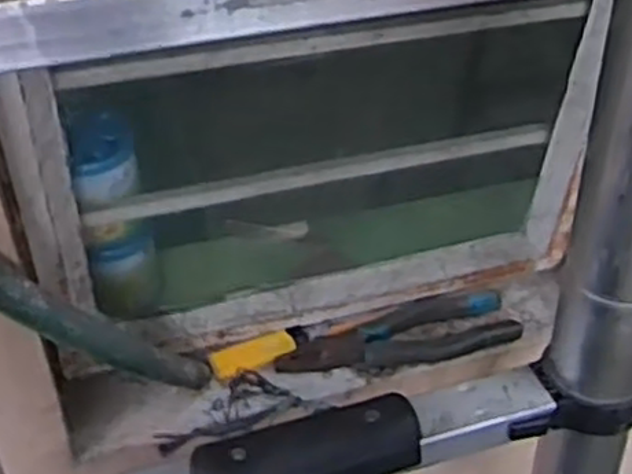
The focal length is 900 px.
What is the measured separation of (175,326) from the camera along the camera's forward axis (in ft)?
2.330

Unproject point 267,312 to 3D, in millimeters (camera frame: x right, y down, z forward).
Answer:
(-38, 62, 726)

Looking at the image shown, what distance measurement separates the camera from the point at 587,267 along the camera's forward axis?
51.0 cm

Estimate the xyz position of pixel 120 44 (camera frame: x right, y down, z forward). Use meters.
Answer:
(-0.073, -0.071, 0.343)

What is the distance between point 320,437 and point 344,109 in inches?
18.65

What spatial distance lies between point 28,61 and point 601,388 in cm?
38.8

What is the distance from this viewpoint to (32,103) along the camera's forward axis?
1.737 feet

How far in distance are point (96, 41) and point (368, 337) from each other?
1.429 ft

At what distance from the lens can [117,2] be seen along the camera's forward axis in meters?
0.334

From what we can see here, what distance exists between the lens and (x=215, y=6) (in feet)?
1.127

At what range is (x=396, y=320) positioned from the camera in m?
0.748

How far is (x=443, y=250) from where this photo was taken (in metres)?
0.774

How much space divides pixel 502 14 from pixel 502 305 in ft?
0.863

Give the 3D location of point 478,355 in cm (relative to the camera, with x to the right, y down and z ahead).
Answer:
(13.7, 10.0, 74.2)

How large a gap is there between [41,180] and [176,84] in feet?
1.077

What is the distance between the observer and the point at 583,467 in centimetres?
60.4

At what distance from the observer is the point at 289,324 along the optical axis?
736 millimetres

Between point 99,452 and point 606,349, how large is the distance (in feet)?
1.207
